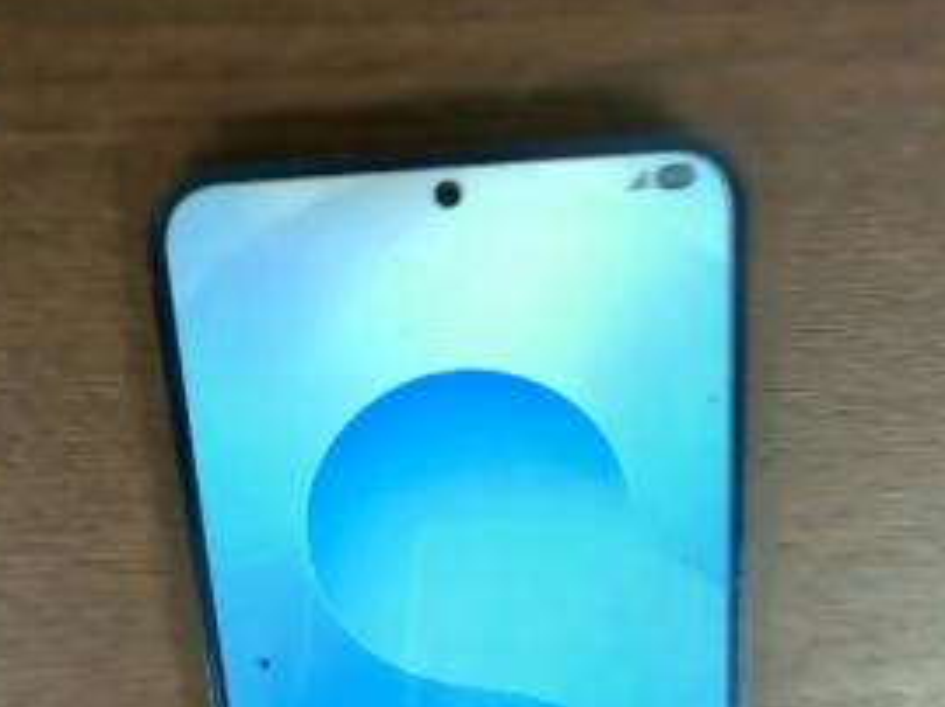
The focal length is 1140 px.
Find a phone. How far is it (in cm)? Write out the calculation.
Location: (449, 323)
Edge pixels: (204, 607), (736, 607)
Span in pixels = 736 − 204 = 532 px
Actual span ≈ 7.5 cm
Depth = focal length × actual span ÷ span in pixels = 1140 × 7.5 ÷ 532 = 16.1 cm
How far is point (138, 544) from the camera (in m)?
0.163
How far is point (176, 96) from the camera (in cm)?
14.6
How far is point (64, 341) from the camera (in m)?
0.154
